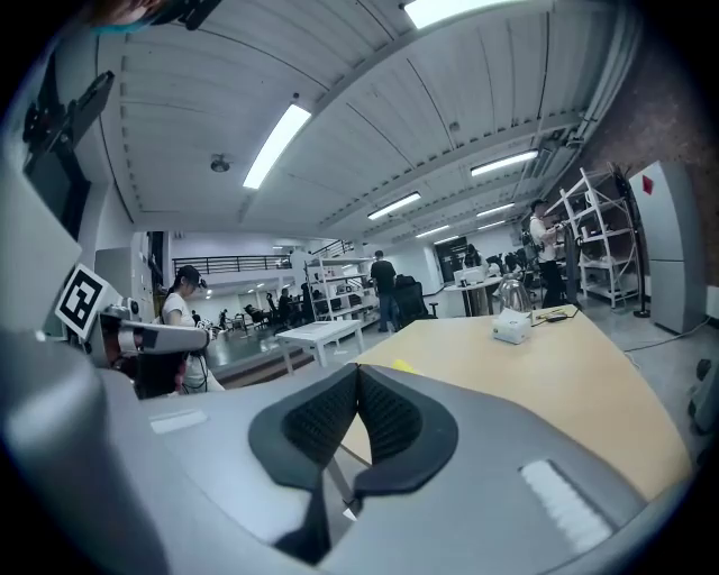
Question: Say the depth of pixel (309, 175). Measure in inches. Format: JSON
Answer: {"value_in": 89.5}

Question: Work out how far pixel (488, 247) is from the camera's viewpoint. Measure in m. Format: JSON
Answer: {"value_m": 4.289}

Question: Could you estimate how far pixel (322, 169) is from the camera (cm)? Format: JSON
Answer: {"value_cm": 219.9}

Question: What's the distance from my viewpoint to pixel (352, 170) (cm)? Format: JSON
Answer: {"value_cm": 236.0}

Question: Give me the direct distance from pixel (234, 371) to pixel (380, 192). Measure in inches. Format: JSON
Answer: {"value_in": 155.5}

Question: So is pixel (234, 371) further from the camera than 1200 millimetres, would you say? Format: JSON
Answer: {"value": true}

